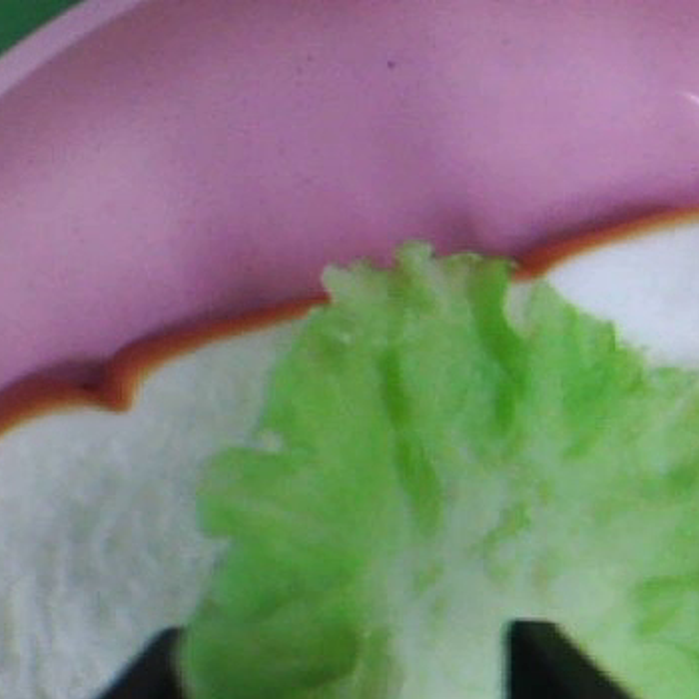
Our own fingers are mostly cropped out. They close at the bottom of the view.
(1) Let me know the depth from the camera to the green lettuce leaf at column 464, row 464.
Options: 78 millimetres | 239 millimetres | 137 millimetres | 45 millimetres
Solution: 137 millimetres
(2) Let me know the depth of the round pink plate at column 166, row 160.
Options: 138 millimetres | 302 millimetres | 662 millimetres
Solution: 138 millimetres
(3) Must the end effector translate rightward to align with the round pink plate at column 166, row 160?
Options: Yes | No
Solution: No
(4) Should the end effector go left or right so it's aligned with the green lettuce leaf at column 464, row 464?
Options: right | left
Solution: right
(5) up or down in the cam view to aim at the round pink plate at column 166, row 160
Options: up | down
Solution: up
